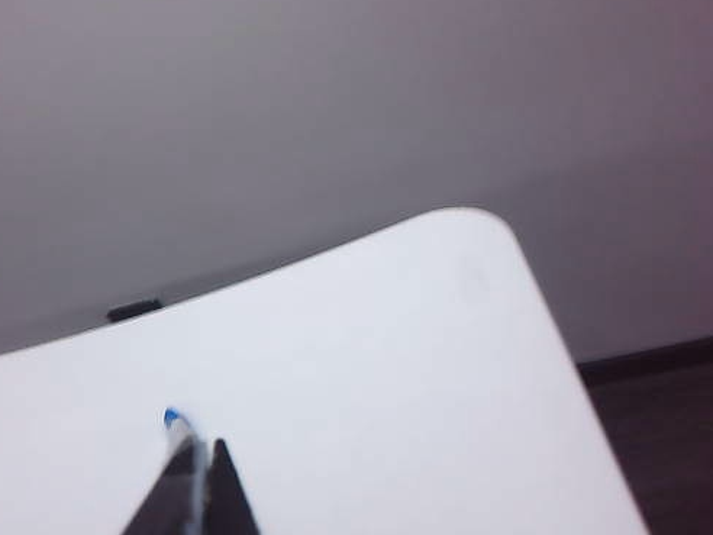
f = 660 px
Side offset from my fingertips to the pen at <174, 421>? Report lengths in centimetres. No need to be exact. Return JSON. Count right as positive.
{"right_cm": -6}

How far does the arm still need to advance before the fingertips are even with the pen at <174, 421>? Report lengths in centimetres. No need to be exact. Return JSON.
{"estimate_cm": 23}

